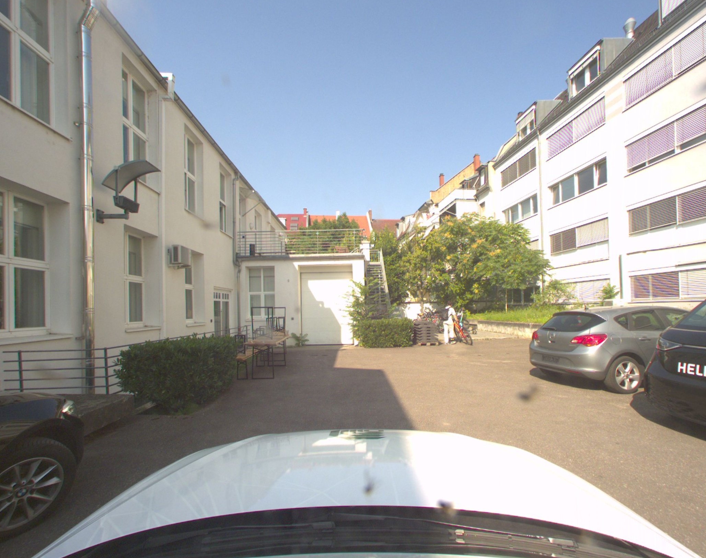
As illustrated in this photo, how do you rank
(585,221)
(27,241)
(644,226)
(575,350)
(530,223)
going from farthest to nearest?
(530,223) > (585,221) > (644,226) > (27,241) > (575,350)

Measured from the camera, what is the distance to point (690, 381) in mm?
3673

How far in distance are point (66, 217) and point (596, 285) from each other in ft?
70.9

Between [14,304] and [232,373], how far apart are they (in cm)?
365

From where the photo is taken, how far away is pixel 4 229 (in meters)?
5.44

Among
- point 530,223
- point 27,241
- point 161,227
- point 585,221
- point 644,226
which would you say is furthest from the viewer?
point 530,223

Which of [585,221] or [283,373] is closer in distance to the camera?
[283,373]

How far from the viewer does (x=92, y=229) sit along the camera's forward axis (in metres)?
6.55

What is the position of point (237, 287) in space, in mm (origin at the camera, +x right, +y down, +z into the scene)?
(-5185, 388, 14920)

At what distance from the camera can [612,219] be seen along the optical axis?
16854 mm

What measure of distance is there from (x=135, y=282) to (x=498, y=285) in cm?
2056

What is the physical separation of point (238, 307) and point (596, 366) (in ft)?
42.0

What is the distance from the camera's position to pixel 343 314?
15573 millimetres

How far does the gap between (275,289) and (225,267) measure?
7.63 ft

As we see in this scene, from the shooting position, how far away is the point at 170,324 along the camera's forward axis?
9.36m

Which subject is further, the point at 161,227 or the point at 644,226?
the point at 644,226

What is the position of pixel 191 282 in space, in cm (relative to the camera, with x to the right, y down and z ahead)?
(-566, 15, 1165)

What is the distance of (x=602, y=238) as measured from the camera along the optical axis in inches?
691

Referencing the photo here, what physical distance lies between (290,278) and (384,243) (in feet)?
42.2

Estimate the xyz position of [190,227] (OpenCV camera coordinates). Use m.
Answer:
(-5.31, -1.62, 10.96)

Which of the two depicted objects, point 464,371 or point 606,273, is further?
point 606,273

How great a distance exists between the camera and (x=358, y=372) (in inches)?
305

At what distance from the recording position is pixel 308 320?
611 inches
